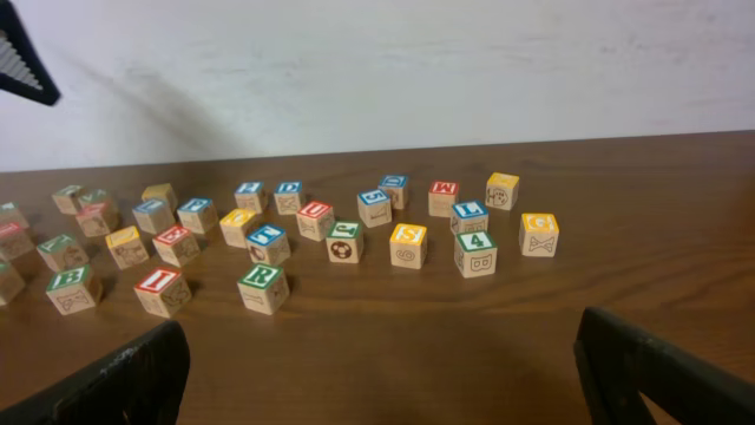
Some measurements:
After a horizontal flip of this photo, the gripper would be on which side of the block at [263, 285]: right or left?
Left.
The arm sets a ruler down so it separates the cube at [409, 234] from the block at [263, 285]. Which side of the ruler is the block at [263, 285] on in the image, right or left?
Left.
